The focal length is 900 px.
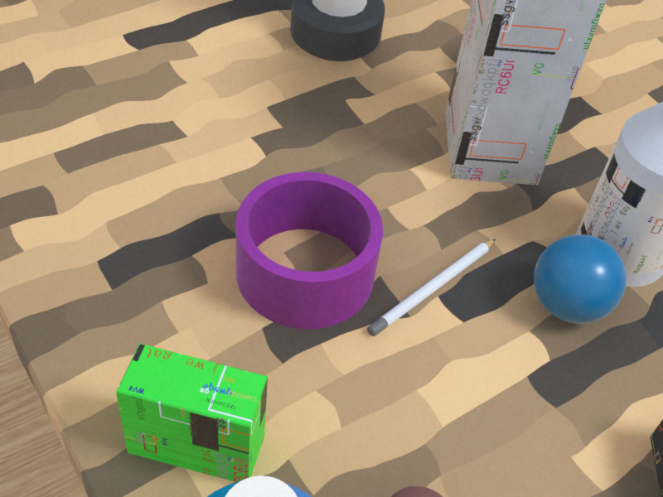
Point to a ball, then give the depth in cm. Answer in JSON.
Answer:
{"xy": [579, 278], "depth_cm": 54.2}

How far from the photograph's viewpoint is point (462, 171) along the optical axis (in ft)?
2.14

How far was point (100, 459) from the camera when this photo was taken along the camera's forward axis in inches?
19.44

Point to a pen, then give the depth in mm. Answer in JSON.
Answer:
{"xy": [428, 288], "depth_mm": 582}

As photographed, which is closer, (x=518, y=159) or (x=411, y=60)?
(x=518, y=159)

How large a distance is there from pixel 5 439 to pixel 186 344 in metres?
0.81

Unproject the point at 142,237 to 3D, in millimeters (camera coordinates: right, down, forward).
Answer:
(-126, -7, 599)

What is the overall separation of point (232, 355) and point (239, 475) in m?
0.08

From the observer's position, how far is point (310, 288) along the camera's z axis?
53.0cm

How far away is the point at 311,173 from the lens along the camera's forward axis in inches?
22.97

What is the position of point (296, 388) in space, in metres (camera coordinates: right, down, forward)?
(-0.021, 0.084, 0.533)

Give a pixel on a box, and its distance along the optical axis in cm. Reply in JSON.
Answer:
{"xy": [192, 412], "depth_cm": 44.5}

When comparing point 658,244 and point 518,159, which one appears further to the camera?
point 518,159

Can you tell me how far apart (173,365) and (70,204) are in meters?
0.20

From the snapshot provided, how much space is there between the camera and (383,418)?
1.723ft

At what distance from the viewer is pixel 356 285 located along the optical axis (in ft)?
1.79

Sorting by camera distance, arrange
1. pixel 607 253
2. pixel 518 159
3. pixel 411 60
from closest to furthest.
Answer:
pixel 607 253, pixel 518 159, pixel 411 60

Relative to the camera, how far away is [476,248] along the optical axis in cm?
60.9

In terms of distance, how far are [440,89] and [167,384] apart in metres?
0.38

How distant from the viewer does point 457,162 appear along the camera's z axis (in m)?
0.65
